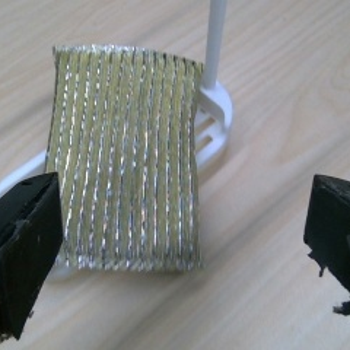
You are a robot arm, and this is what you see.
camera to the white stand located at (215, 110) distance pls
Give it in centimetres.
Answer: I'd say 19.7 cm.
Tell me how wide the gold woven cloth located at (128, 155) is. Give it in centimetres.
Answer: The gold woven cloth located at (128, 155): about 8.0 cm.
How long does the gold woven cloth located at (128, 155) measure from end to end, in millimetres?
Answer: close to 121 mm
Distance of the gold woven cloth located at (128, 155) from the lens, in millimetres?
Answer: The gold woven cloth located at (128, 155) sits about 171 mm away.
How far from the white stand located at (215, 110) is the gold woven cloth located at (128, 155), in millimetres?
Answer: The distance is about 65 mm.
